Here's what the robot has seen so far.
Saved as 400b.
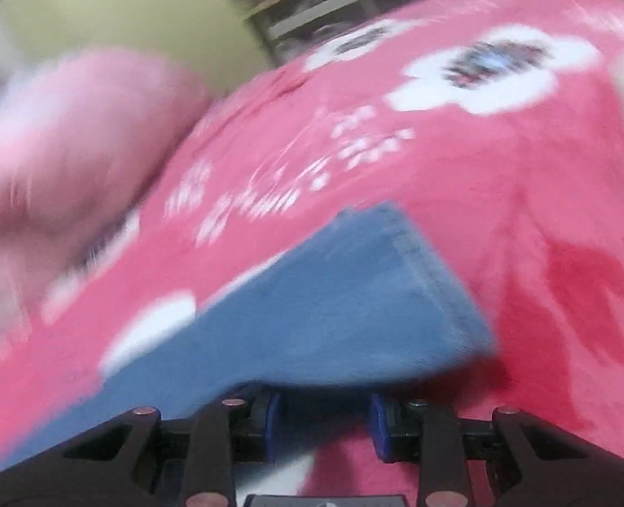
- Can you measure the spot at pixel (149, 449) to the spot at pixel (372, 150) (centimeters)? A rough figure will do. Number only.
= 28
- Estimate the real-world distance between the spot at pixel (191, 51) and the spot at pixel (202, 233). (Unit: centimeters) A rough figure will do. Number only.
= 162
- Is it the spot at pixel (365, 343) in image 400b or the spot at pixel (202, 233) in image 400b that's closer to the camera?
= spot at pixel (365, 343) in image 400b
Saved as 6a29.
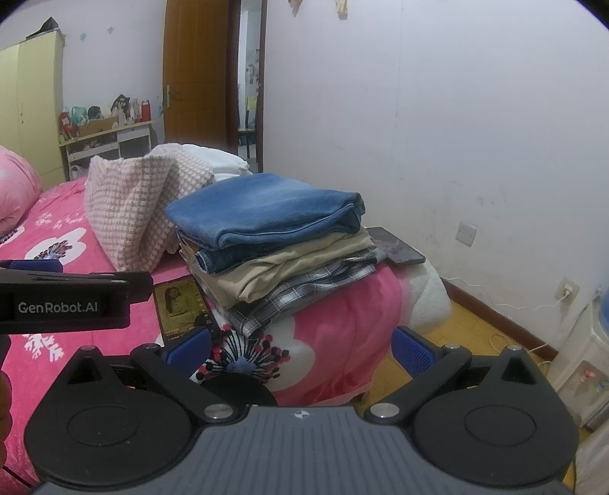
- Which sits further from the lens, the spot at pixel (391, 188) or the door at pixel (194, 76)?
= door at pixel (194, 76)
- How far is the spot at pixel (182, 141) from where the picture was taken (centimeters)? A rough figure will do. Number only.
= 218
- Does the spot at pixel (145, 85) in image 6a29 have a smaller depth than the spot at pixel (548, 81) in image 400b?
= No.
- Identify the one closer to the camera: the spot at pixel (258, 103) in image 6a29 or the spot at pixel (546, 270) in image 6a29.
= spot at pixel (546, 270) in image 6a29
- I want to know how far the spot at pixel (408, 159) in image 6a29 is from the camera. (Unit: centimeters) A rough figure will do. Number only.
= 119
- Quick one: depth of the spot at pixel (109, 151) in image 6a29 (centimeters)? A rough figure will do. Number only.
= 178
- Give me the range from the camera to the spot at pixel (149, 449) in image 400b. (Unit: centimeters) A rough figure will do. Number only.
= 7
